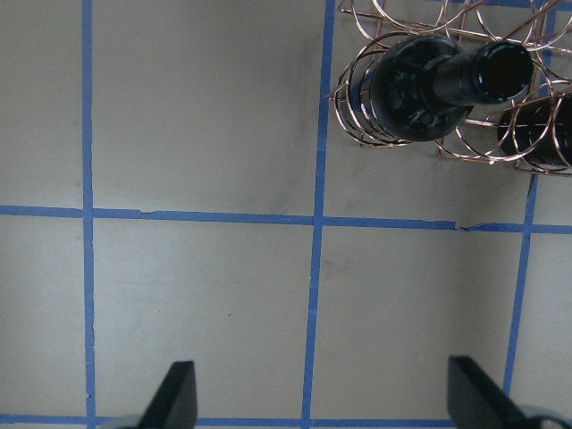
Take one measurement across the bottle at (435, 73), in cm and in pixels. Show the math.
Real size ≈ 6.3 cm
Edges: (415, 35), (461, 120)
Size in pixels = √((461 − 415)² + (120 − 35)²) = 97 px
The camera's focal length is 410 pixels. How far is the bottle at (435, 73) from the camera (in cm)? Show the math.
Depth = focal length × real size / size in pixels = 410 × 6.3 / 97 = 26.6 cm
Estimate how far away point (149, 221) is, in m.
0.438
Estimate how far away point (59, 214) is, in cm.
43.2
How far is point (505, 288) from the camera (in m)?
0.472
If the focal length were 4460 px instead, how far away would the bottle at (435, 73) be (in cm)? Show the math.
Depth = focal length × real size / size in pixels = 4460 × 6.3 / 97 = 289.7 cm
